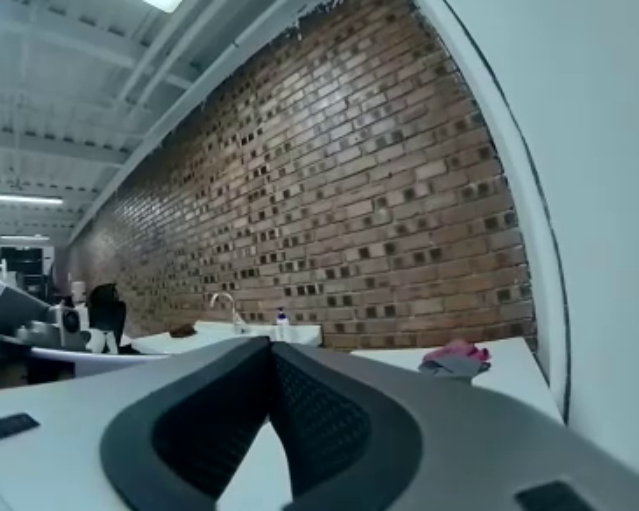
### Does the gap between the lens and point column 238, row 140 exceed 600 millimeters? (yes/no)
yes

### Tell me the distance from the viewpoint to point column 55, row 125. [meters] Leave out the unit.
1.816

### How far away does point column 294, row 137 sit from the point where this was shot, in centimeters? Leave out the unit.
127.9

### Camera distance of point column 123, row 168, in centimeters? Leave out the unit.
261.0

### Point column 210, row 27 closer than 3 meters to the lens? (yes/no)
yes

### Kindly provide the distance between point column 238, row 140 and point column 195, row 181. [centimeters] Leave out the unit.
51.9

